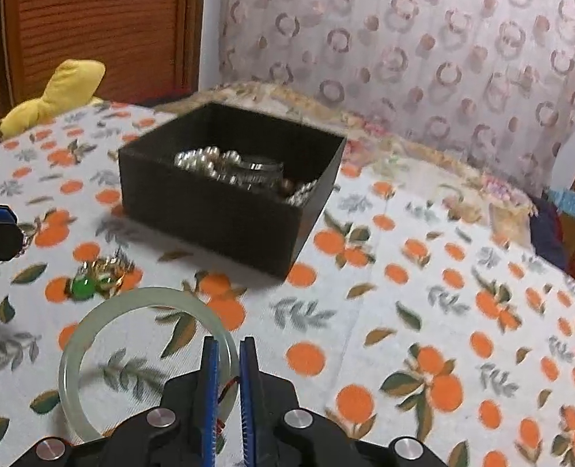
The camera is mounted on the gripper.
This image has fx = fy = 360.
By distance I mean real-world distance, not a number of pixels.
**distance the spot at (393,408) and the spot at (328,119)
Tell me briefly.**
roughly 1.289 metres

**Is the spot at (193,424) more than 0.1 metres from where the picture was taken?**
No

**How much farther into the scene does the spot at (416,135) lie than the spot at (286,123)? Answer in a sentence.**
Depth difference is 1.663 metres.

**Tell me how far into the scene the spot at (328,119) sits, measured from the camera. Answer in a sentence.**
The spot at (328,119) sits about 1.334 metres away.

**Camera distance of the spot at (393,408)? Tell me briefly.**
Roughly 0.165 metres.

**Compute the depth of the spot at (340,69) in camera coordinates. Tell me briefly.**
About 1.921 metres from the camera.

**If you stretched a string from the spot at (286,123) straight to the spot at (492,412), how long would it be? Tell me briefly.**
Somewhere around 0.265 metres.

